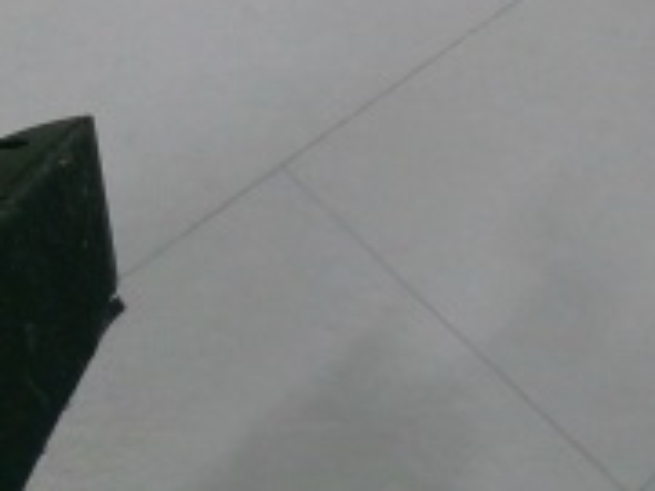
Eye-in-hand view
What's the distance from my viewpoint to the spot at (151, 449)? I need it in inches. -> 5.3 in
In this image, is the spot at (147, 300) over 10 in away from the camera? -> no
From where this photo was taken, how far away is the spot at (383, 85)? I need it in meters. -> 0.174 m
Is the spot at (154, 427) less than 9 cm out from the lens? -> no
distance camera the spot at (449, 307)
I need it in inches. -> 5.7 in
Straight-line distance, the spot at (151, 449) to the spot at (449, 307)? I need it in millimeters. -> 58 mm
